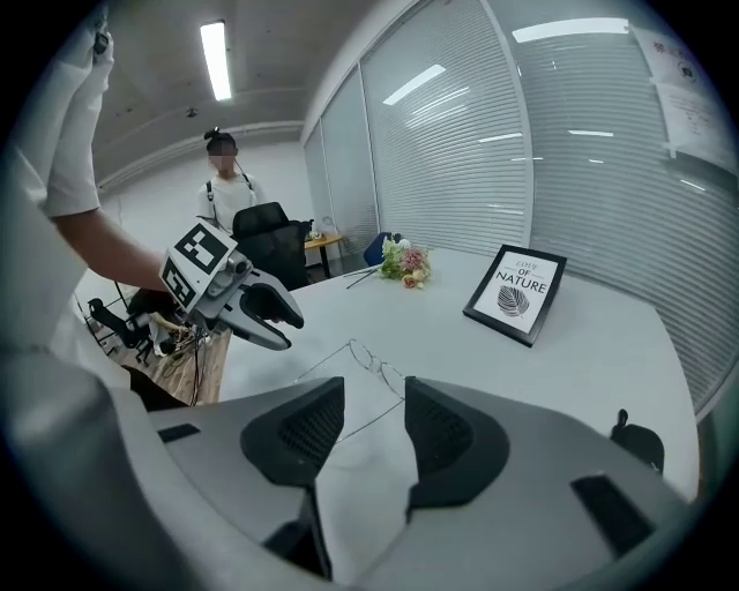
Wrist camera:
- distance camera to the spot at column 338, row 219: 2.24 m
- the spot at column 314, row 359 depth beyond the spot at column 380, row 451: 0.14 m
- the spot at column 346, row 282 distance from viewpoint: 0.62 m
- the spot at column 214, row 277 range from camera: 0.17 m
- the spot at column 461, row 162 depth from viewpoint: 0.68 m
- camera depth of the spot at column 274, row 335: 0.21 m
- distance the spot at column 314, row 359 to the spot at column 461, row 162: 1.00 m
